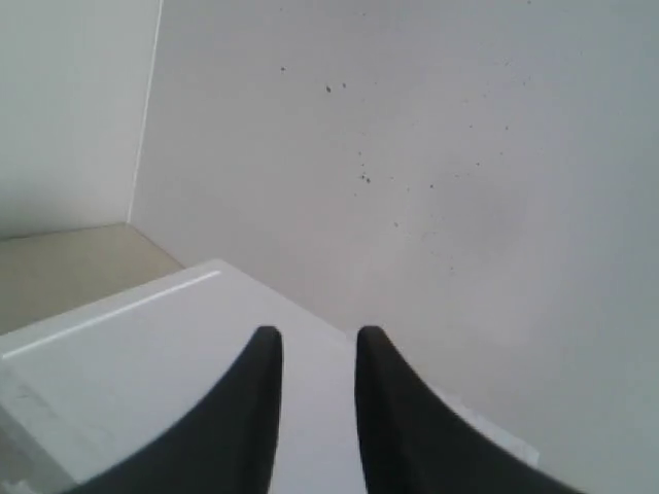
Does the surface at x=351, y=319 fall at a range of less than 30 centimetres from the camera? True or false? false
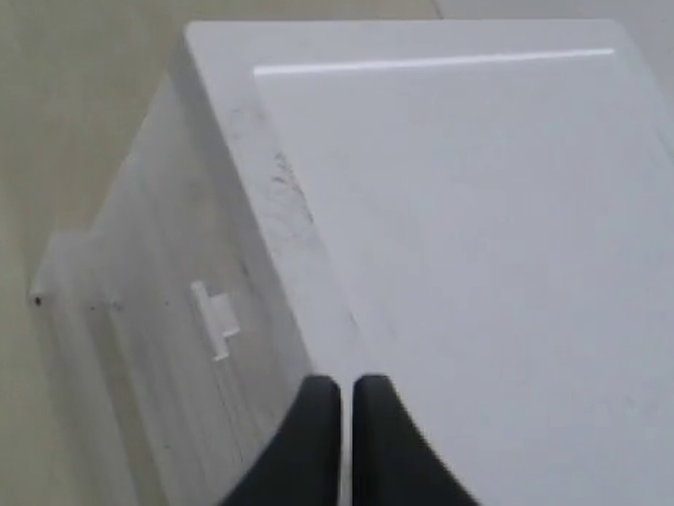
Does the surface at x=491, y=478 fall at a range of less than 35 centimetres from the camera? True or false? true
